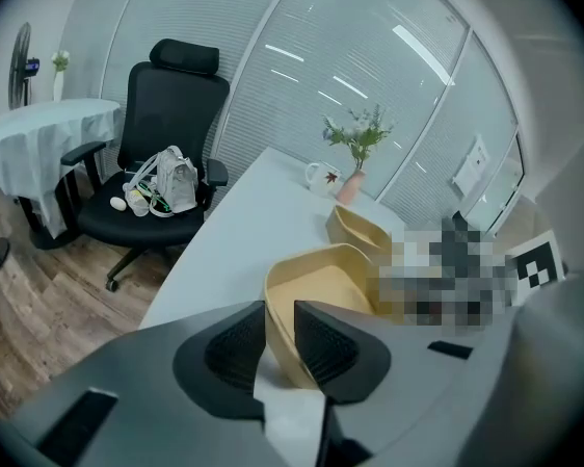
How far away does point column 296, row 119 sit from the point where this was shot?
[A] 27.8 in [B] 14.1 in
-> A
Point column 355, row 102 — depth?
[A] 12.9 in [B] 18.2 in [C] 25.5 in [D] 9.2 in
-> C
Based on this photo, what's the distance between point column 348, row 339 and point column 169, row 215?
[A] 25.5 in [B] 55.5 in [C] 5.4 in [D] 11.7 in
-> A
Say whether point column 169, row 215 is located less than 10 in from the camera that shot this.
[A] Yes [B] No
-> B
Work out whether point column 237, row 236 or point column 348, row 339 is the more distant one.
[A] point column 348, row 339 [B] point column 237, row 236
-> B
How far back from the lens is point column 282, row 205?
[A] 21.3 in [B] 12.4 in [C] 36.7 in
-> B
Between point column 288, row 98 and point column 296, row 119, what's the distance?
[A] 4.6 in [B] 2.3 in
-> A
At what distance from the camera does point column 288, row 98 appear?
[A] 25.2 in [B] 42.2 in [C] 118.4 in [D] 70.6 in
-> A
